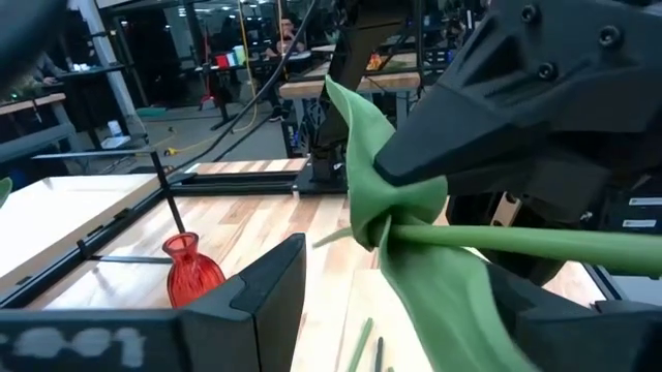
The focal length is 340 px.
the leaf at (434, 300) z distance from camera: 0.09 m
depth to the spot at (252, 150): 3.37 m
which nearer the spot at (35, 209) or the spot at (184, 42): the spot at (35, 209)
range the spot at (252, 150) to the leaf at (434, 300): 3.41 m
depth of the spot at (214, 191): 0.72 m
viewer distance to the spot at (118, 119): 3.93 m
